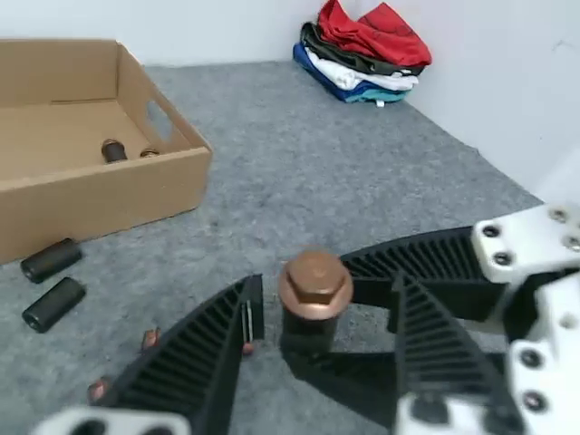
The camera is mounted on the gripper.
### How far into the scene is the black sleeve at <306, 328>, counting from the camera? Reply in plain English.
The camera sees the black sleeve at <306, 328> at a depth of 0.117 m.

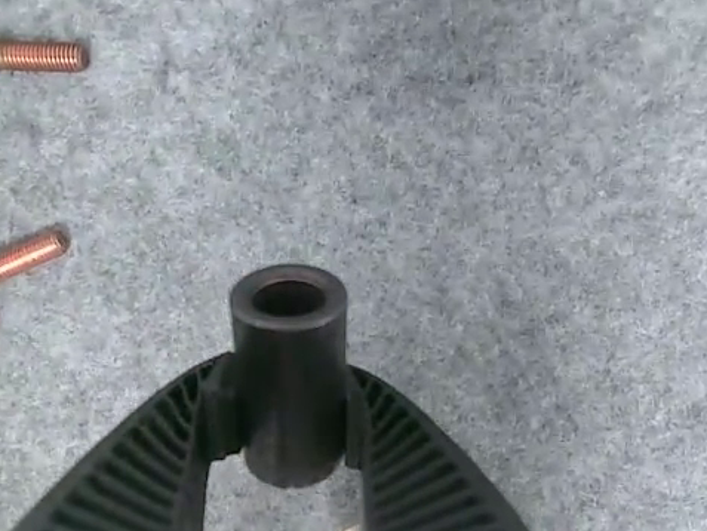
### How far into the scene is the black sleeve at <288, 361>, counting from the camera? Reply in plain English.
The camera sees the black sleeve at <288, 361> at a depth of 0.109 m.

